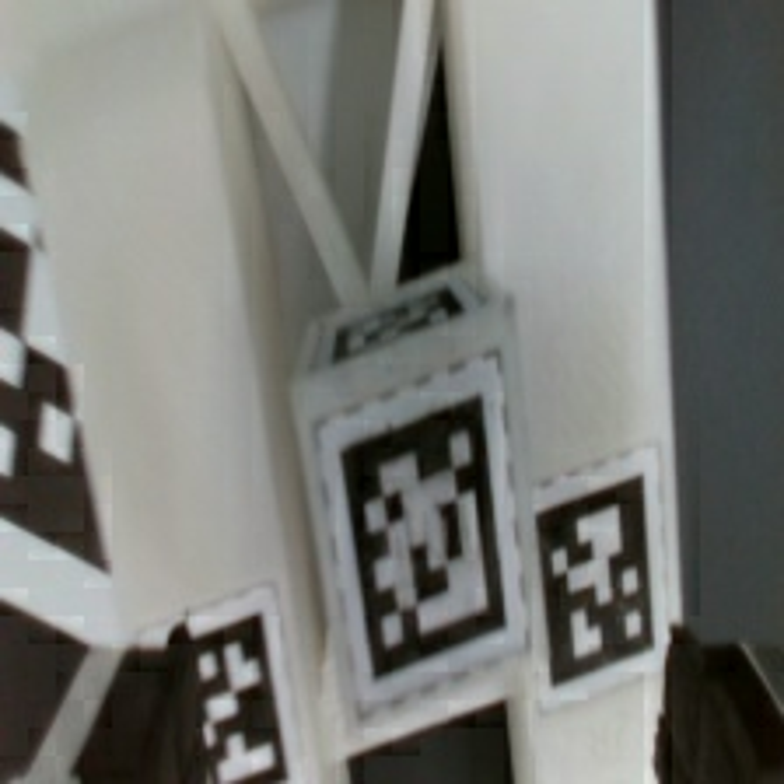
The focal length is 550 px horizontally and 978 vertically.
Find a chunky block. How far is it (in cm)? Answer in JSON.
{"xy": [407, 407], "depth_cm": 7.6}
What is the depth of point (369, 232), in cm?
12.2
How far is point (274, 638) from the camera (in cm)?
10.3
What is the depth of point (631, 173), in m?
0.10
